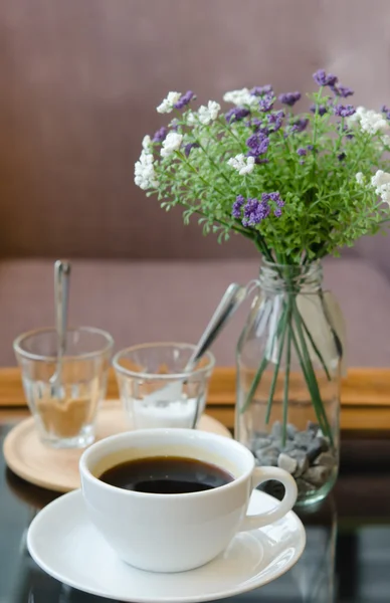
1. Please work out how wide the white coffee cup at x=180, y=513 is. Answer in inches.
about 3.1 inches
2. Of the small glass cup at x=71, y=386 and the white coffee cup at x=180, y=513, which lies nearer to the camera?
the white coffee cup
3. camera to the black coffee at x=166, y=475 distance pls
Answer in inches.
about 30.6 inches
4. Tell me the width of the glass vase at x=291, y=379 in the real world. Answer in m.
about 0.064 metres
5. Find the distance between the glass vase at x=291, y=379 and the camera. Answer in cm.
about 86.8 centimetres
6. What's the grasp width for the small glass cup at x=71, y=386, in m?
about 0.057 metres
